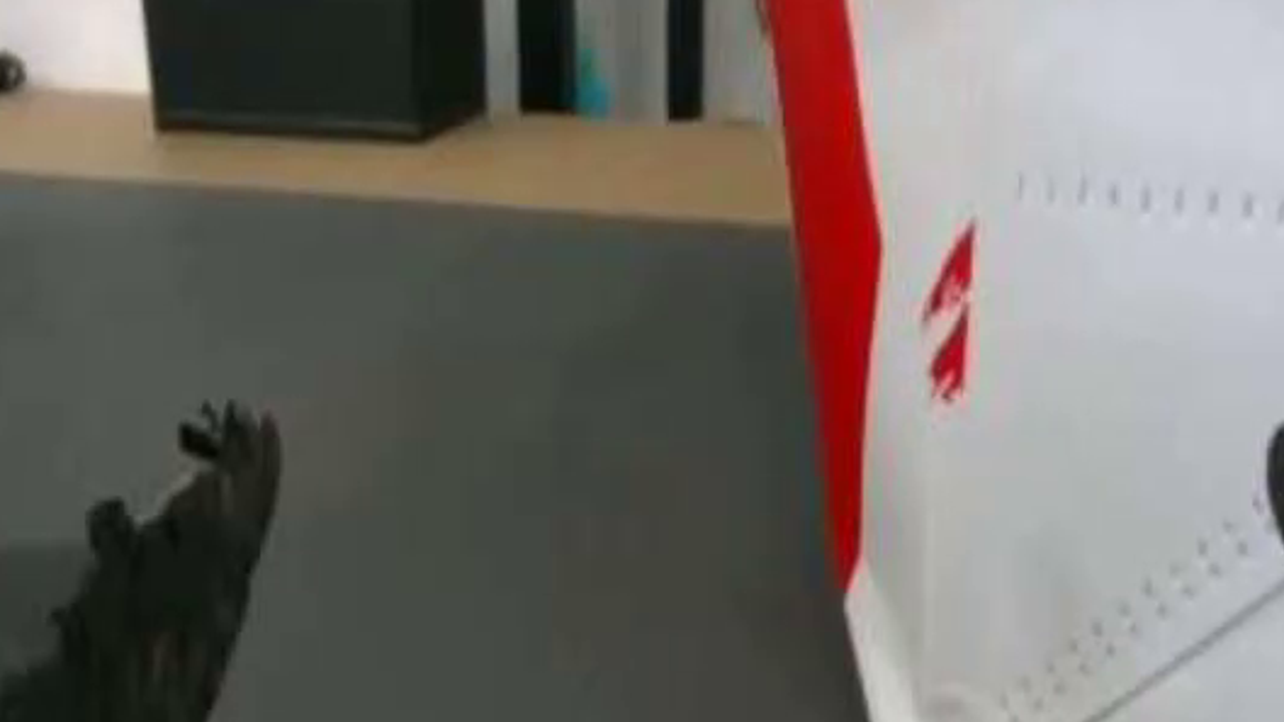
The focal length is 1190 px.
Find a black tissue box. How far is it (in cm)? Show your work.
Position in the image: (276, 35)
Endpoints: (147, 36), (482, 36)
Size in the image = 482 − 147 = 335 px
True size ≈ 22.9 cm
Distance = focal length × true size / size in the image = 1190 × 22.9 / 335 = 81.3 cm
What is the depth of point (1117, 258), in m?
0.211
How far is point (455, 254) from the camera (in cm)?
59.0
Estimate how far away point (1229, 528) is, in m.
0.217
